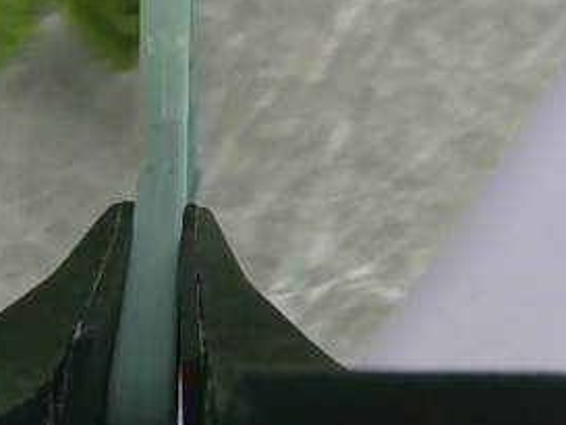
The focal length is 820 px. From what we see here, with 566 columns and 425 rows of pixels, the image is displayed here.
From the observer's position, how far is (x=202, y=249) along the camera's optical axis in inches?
4.47

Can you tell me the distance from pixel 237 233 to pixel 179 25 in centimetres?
21.1

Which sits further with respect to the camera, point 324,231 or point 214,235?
point 324,231

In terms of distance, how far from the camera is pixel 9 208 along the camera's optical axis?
0.28 meters

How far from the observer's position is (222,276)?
0.10 meters

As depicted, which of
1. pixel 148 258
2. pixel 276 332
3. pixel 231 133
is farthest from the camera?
pixel 231 133

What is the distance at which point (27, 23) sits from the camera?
24.9 cm

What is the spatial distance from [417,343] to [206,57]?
9.55 inches

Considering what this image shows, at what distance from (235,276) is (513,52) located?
13.53 inches

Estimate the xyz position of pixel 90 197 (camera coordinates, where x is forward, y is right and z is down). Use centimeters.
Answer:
(30.0, -7.2, -0.5)

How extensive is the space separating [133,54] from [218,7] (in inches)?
1.51

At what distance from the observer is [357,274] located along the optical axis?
1.377 ft

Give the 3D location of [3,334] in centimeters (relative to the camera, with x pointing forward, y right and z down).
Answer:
(8.3, -2.9, 1.3)

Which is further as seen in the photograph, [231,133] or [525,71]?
[525,71]

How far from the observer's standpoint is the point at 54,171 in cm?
28.6

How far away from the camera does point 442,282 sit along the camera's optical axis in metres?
0.48

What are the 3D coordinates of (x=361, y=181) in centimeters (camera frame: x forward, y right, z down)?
(38.9, 3.6, -1.5)

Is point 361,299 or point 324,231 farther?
point 361,299

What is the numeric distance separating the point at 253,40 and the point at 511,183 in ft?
0.73

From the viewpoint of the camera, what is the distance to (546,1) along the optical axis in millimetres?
412

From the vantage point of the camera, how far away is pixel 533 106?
1.464 ft

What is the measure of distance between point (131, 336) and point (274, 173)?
253 millimetres

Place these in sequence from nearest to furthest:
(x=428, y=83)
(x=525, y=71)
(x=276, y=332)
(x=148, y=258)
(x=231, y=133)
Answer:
1. (x=276, y=332)
2. (x=148, y=258)
3. (x=231, y=133)
4. (x=428, y=83)
5. (x=525, y=71)
